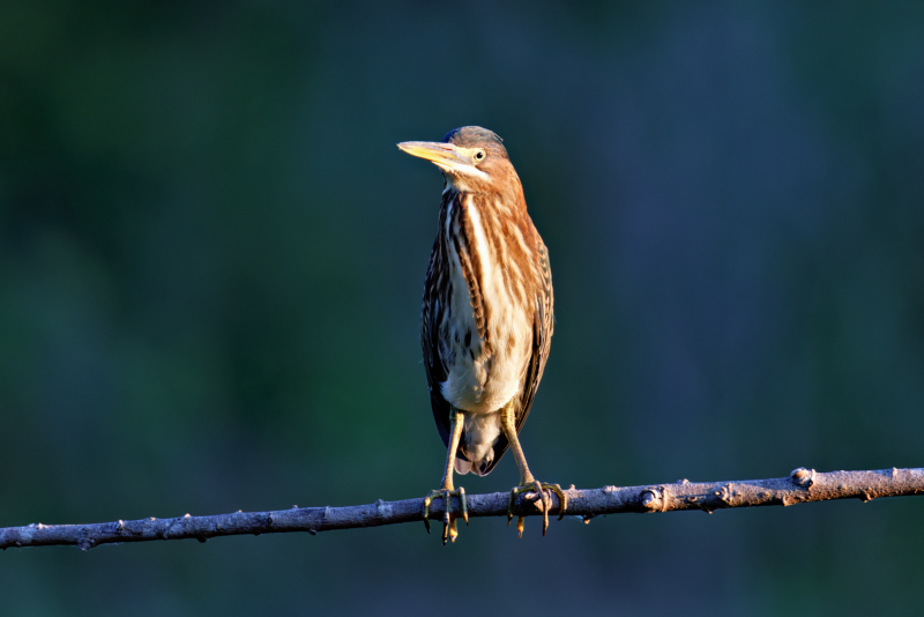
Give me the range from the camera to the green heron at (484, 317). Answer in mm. 851 millimetres or so.
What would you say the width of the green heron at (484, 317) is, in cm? Just about 9.1 centimetres.
